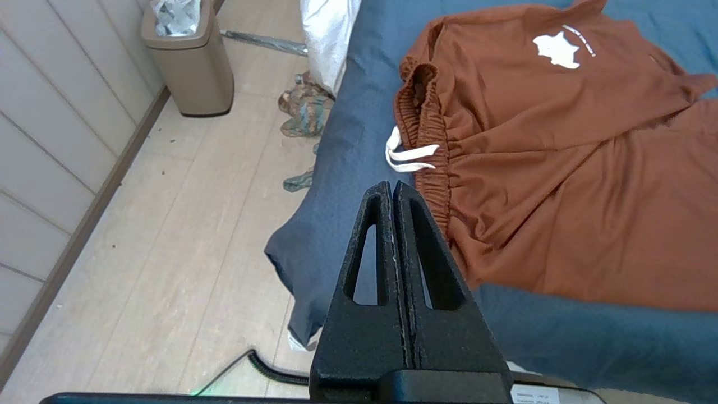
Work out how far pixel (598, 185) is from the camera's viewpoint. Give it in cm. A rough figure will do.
43cm
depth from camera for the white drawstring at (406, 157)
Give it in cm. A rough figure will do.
42cm
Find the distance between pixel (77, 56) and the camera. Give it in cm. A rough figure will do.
86cm
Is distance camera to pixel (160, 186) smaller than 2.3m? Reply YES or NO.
YES
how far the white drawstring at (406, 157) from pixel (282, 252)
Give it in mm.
221mm
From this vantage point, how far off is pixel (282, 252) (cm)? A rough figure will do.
51cm
